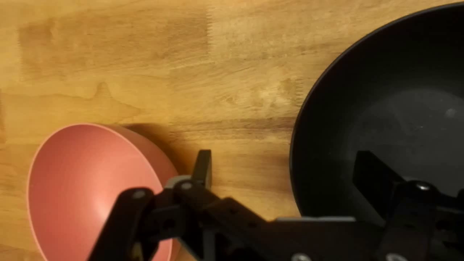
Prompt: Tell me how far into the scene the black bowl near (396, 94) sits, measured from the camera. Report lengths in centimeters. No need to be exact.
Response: 20 centimeters

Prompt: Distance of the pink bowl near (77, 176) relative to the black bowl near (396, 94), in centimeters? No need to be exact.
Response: 32 centimeters

